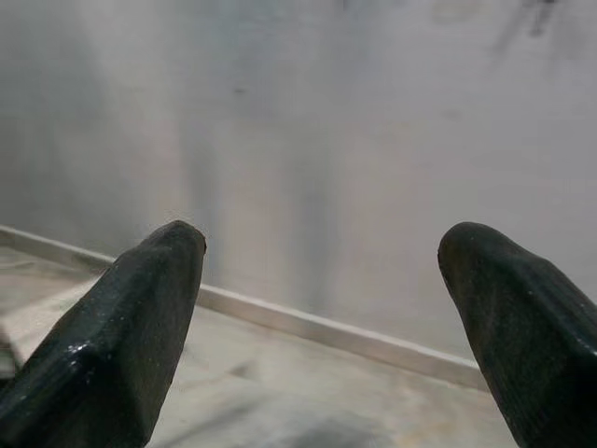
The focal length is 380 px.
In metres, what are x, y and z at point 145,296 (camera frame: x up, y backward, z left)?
(-0.013, -0.065, 0.026)

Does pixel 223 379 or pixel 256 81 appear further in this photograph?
pixel 223 379

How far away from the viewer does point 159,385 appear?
0.241ft

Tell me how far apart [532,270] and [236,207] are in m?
0.871

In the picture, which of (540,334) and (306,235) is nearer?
(540,334)

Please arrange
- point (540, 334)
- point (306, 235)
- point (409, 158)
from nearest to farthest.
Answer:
point (540, 334) → point (409, 158) → point (306, 235)

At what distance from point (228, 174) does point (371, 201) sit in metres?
0.335

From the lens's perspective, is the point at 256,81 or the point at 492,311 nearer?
the point at 492,311

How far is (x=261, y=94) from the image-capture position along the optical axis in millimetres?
795

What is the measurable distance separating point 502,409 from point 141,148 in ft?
3.133

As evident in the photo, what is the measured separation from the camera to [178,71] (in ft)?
2.650

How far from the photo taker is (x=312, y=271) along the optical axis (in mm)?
949

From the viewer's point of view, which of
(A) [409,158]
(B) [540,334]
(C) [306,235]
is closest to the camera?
(B) [540,334]

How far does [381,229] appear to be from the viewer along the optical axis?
84.4 cm

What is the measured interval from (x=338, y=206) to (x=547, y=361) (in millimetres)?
790

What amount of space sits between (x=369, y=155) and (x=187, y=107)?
412mm

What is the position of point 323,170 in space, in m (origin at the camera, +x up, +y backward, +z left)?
(0.108, -0.823, -0.053)

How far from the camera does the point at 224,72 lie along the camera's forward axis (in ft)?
2.601

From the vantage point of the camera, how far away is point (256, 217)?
0.916 m

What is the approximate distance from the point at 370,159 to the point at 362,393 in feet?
1.908

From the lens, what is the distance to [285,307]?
1043 millimetres

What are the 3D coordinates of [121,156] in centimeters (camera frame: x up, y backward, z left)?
(15.7, -93.3, 43.8)

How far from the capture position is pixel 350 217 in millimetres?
851
